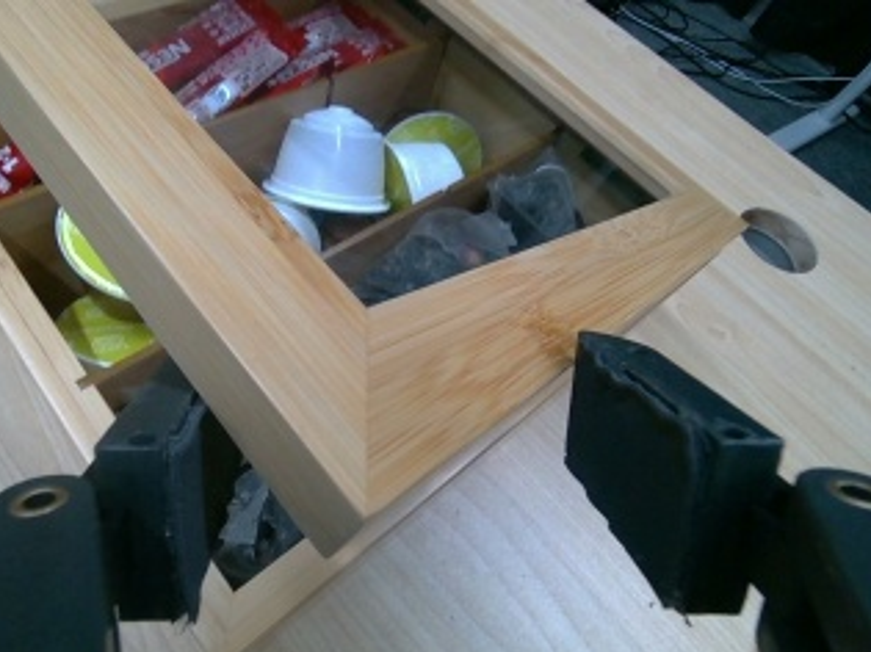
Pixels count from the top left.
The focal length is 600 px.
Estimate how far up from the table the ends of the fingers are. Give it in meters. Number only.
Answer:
0.132
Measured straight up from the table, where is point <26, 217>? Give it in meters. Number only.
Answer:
0.066
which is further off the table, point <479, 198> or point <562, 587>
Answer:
point <479, 198>
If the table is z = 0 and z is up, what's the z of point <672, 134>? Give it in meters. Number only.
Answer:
0.000
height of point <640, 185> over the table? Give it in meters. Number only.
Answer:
0.079
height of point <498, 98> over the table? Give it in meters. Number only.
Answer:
0.069
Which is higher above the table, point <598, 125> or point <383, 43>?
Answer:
point <598, 125>
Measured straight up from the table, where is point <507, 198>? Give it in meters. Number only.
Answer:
0.078
